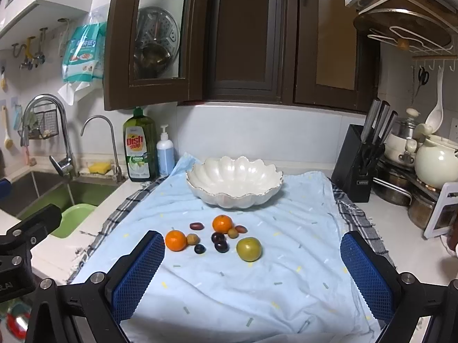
Measured across, the green fruit comes to 1.9 inches.
The estimated depth of the pump bottle from the camera is 26.7 inches.
When the green fruit and the white scalloped bowl are compared by camera distance, the farther is the white scalloped bowl.
When the light blue cloth and the knife block are compared by distance to the camera, the closer is the light blue cloth.
